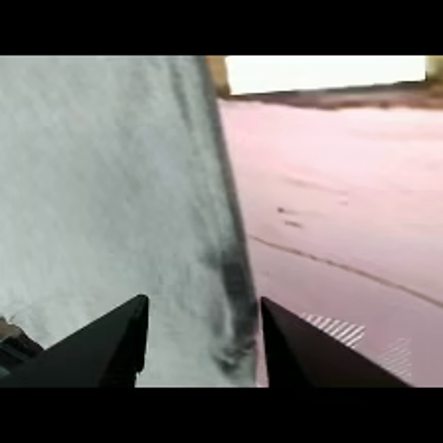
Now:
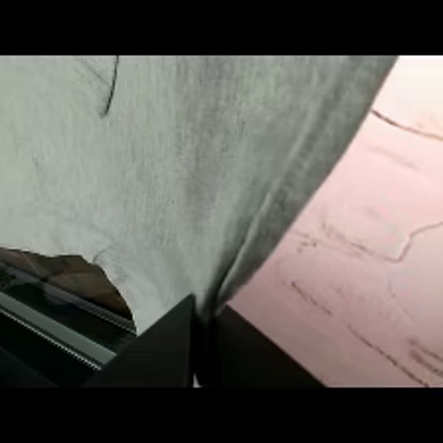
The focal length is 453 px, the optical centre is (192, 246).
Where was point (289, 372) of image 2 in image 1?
on the gripper
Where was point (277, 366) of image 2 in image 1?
on the gripper
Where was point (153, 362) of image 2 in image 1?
on the gripper
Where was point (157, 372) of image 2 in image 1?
on the gripper
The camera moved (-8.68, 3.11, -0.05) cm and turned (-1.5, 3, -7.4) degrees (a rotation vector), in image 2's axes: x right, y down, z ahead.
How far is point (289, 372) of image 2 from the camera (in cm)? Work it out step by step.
In image 1: it moves with the camera, so can't triangulate
Depth ≈ 10.5 cm
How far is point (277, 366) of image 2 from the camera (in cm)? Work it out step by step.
In image 1: it moves with the camera, so can't triangulate
Depth ≈ 10.8 cm
